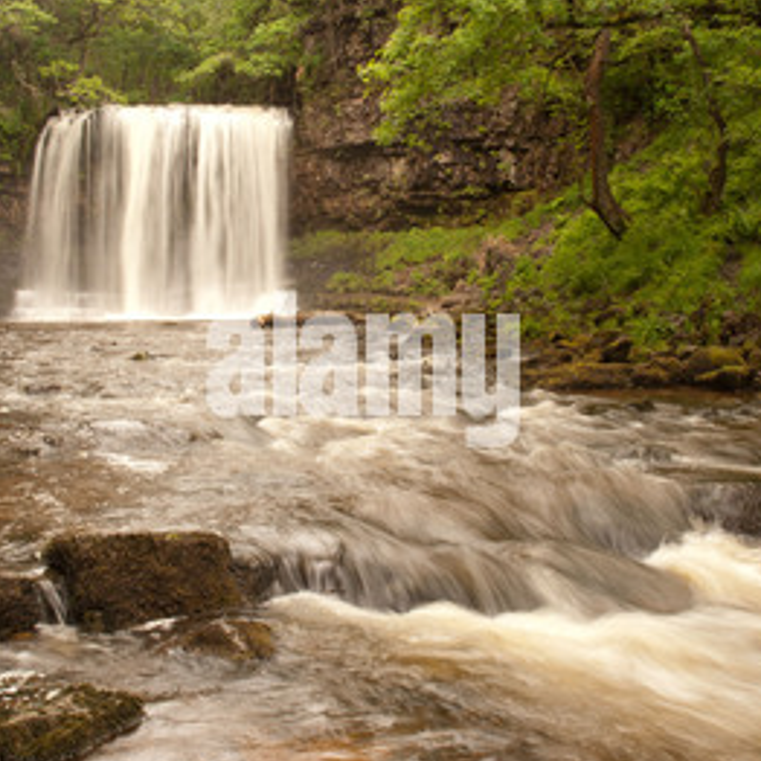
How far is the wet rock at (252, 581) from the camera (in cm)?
431.1
